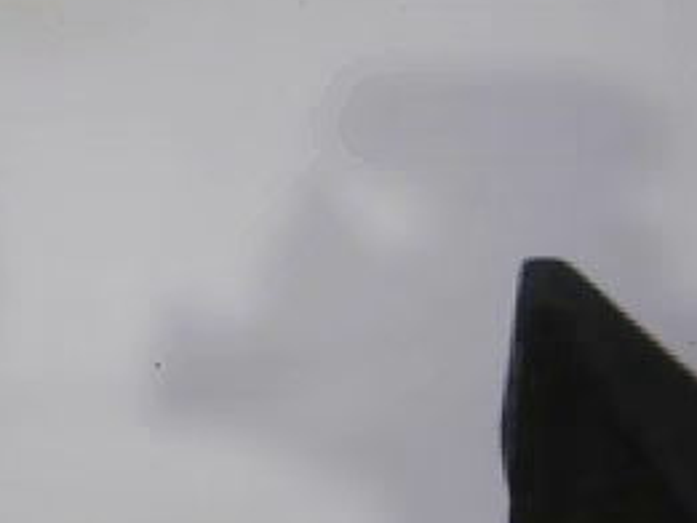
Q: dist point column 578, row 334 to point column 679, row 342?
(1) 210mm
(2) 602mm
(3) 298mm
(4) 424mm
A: (3)
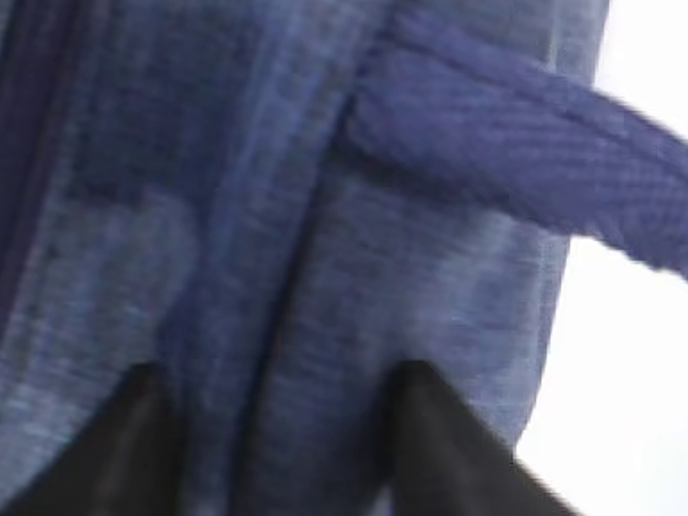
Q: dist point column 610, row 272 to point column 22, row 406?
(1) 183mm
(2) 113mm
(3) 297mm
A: (1)
